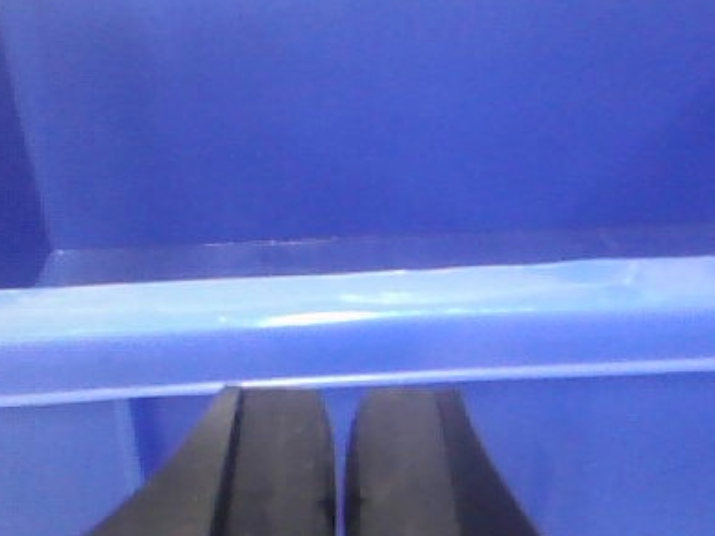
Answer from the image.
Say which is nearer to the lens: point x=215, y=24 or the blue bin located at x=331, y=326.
blue bin located at x=331, y=326
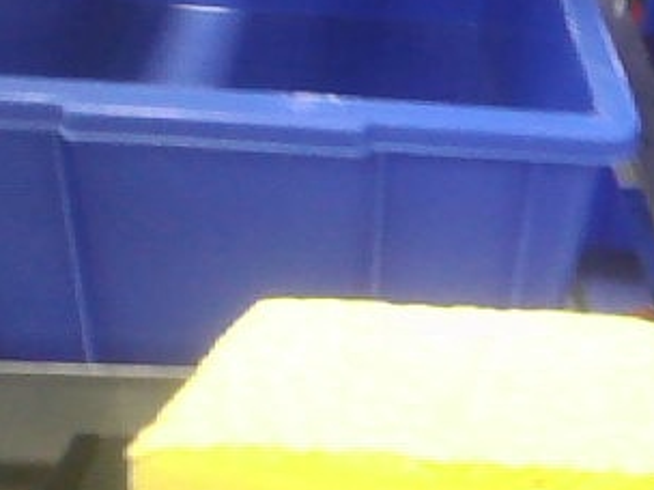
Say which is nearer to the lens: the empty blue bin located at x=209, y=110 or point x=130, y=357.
empty blue bin located at x=209, y=110
